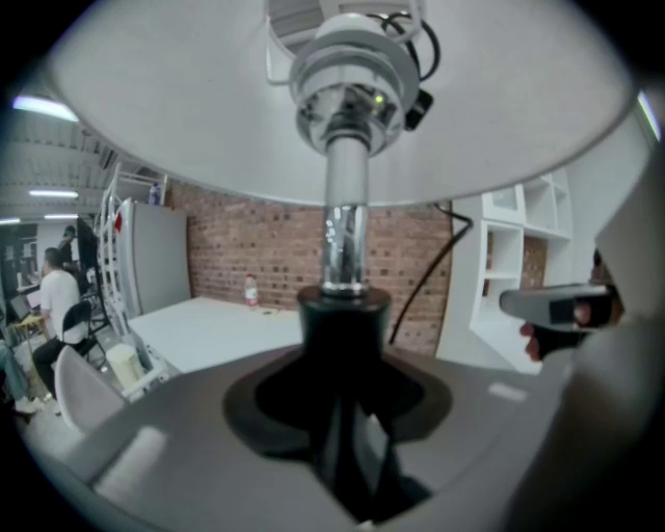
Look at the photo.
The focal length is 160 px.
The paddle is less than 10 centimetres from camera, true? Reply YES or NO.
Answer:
Not in the image
Point to a chrome stem.
Answer:
(343,244)
